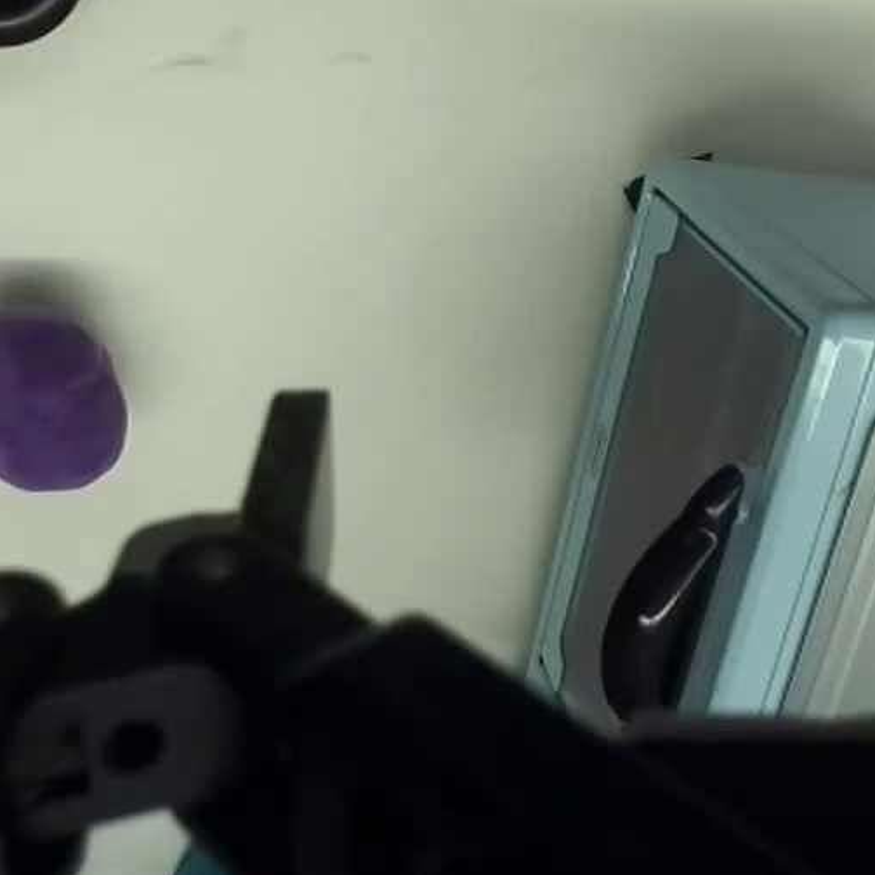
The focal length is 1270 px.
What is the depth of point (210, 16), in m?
0.53
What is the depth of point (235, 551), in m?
0.12
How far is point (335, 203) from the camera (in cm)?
57.2
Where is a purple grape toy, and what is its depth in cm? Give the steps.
Position in the image: (32, 401)
Opposite edges: (30, 313), (30, 490)
Apparent size = 490 - 313 = 177 px
Actual size ≈ 7.4 cm
Depth = focal length * actual size / apparent size = 1270 * 7.4 / 177 = 53.1 cm
